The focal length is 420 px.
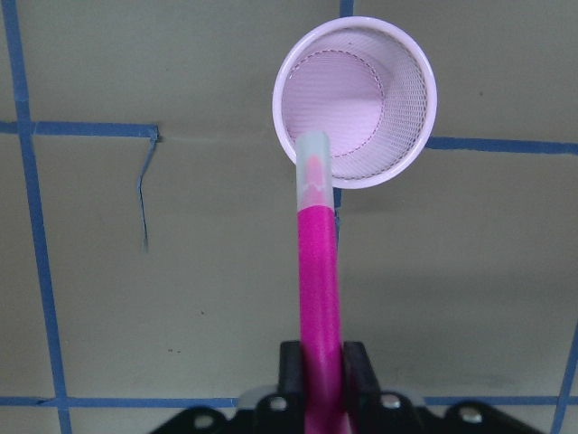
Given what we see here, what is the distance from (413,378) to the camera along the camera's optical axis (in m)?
0.397

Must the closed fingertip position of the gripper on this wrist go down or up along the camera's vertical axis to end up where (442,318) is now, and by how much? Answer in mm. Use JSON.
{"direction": "down", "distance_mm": 34}

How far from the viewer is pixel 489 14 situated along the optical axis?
310mm

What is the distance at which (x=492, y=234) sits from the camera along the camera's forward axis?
0.359 metres

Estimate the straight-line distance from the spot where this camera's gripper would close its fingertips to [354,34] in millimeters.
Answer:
181

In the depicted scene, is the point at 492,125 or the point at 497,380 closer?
the point at 492,125

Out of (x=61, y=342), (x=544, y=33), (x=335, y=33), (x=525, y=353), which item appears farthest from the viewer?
(x=525, y=353)

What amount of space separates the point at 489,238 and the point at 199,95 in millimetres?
267

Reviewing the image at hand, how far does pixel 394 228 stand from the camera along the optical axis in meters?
0.354

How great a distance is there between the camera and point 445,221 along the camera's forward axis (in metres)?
0.354

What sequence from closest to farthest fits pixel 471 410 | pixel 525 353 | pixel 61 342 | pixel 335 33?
pixel 471 410 < pixel 335 33 < pixel 61 342 < pixel 525 353

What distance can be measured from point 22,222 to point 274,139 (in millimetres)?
214

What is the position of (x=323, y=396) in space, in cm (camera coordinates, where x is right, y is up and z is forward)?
(1.1, -6.0, 14.1)

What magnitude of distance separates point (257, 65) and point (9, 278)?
0.888 feet

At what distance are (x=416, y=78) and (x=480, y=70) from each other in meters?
0.116

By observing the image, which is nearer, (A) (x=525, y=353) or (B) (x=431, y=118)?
(B) (x=431, y=118)

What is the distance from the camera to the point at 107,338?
14.59 inches

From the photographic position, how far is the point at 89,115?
0.317 metres

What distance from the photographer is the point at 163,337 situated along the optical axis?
1.224 ft

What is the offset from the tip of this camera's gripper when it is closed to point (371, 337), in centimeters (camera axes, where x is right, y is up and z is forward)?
(6.2, -5.2, 22.3)

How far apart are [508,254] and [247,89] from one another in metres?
0.261

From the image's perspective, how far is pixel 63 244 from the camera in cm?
34.5

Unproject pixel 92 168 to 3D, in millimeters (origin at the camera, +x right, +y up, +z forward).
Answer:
(-155, 38, 328)

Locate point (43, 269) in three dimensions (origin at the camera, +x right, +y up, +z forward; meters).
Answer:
(-0.206, -0.044, 0.350)

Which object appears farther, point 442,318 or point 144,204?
point 442,318

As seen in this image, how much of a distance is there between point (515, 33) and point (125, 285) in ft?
1.208

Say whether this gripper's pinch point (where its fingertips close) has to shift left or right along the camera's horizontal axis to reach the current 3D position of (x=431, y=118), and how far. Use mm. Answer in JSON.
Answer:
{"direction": "right", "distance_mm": 66}
